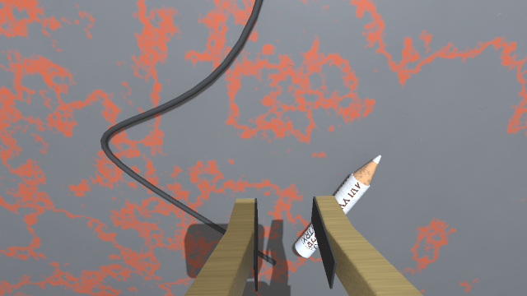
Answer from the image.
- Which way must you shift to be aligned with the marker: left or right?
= right
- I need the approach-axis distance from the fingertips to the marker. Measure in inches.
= 2.7
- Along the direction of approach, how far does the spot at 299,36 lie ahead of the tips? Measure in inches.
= 3.7
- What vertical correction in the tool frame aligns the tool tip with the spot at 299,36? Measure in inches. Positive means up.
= 3.0
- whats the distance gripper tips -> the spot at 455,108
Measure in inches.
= 6.8
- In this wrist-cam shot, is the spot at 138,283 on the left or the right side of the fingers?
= left
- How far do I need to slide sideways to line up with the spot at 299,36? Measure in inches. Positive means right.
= 0.7
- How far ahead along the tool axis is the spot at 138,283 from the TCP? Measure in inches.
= 3.2
